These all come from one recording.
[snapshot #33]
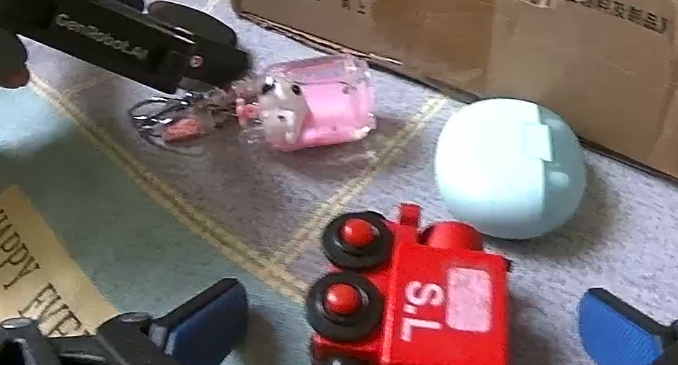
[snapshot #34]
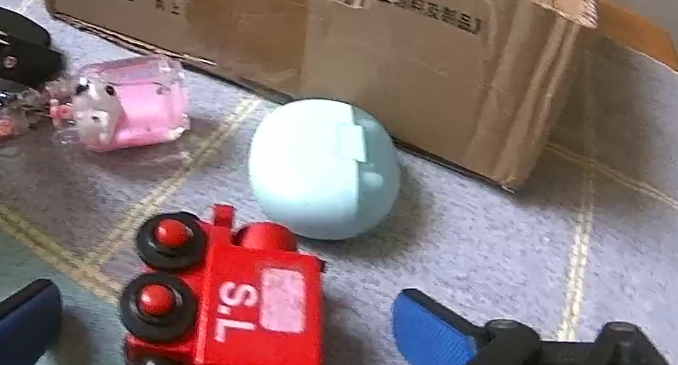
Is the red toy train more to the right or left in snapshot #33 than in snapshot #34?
right
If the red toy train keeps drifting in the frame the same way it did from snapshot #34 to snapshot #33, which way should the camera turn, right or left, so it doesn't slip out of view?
right
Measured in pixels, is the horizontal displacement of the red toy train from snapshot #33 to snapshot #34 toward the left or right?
left
